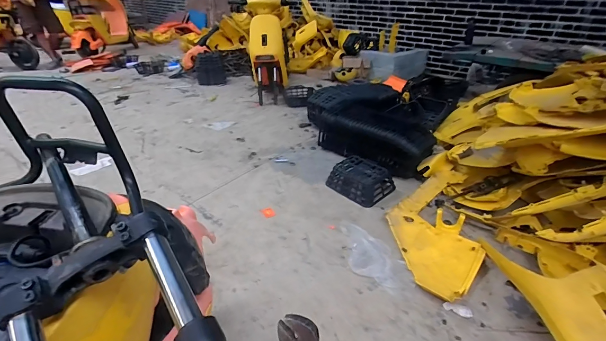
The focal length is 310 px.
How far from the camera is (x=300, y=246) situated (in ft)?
4.49

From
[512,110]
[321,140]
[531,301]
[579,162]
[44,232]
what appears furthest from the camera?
[321,140]

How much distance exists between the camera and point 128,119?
7.951ft

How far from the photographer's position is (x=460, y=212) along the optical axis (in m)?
1.45

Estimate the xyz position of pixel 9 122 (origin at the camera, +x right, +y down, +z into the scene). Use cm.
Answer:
(-47.5, -7.8, 50.5)

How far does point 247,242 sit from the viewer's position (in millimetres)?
1384

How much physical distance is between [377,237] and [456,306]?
41.2 cm

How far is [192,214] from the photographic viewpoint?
879mm

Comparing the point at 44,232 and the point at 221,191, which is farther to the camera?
the point at 221,191

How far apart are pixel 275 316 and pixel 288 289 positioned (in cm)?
9.5

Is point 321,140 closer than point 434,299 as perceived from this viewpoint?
No

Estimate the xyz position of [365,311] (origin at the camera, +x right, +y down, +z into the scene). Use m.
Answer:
(0.210, 0.475, 1.053)

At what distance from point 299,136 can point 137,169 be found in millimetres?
1085

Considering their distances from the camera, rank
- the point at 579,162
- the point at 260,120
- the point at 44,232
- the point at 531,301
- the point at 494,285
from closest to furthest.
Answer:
the point at 44,232
the point at 531,301
the point at 494,285
the point at 579,162
the point at 260,120

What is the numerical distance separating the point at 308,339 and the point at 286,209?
1236mm

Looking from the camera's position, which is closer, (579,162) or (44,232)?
(44,232)

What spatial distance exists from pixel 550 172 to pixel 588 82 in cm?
43.0

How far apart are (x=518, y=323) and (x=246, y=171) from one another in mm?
1441

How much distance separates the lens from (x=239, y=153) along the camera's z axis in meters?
2.03

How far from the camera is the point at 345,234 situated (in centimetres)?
137.5

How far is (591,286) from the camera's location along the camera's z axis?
93.4 cm

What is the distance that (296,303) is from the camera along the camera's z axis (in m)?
1.04

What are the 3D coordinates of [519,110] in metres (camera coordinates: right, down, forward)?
(1.096, -0.301, 1.576)
